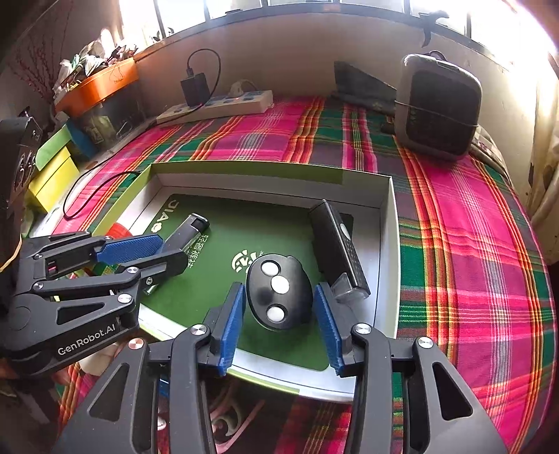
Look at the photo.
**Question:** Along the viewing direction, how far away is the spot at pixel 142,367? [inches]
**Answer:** The camera is separated from the spot at pixel 142,367 by 2.0 inches.

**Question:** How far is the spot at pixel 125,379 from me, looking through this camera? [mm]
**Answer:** From the viewpoint of this photo, the spot at pixel 125,379 is 46 millimeters away.

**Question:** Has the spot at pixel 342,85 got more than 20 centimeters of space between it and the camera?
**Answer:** Yes.

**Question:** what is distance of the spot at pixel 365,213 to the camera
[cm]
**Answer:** The distance from the camera to the spot at pixel 365,213 is 16.4 centimeters.

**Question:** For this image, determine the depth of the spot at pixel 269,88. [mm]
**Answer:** The distance between the lens and the spot at pixel 269,88 is 385 millimeters.

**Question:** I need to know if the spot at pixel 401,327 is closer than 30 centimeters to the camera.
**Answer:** Yes.

